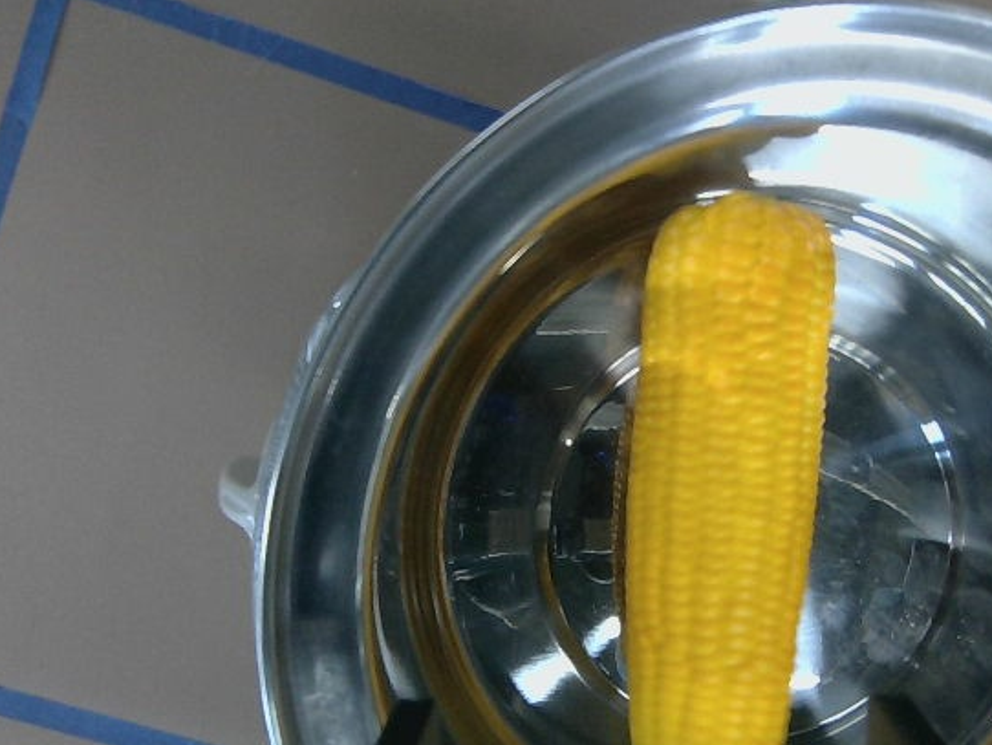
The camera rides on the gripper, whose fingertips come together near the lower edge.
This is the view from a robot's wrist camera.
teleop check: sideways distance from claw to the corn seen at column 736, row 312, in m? 0.022 meters right
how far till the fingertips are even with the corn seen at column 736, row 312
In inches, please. 1.5 inches
